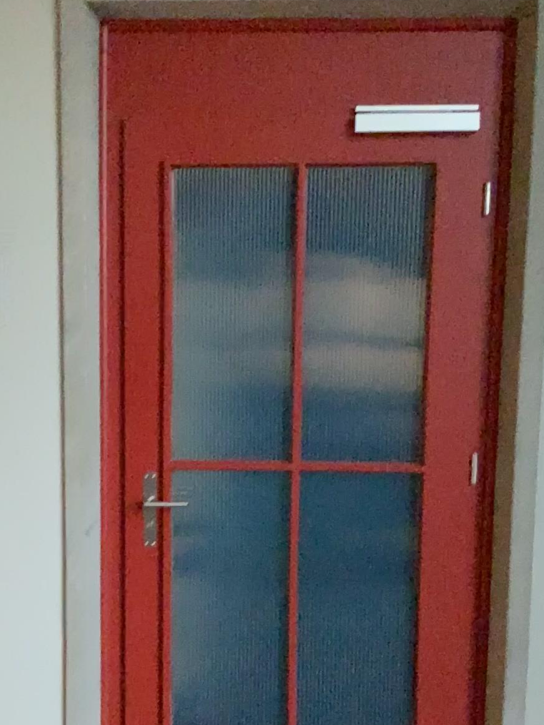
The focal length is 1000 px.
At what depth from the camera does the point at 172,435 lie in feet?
10.3

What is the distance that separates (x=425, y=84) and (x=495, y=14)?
26 cm

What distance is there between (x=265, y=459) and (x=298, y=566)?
1.11ft

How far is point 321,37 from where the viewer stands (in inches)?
115

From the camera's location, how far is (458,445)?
116 inches

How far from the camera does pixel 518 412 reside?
2.90 metres

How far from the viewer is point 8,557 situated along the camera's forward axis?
290cm

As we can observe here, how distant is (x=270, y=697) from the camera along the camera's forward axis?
301 cm

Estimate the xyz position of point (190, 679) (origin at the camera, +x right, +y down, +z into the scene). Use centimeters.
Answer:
(-25, 98, 302)

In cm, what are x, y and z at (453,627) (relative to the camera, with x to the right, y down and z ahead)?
(54, 79, 297)

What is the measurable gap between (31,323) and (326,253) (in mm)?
885

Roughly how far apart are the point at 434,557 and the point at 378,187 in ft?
3.59

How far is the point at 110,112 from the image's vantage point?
2908 millimetres

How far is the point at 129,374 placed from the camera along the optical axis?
2938 millimetres

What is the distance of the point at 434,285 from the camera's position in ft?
9.60

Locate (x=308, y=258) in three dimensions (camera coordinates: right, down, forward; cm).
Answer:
(10, -31, 296)

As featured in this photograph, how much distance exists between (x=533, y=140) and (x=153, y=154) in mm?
1065
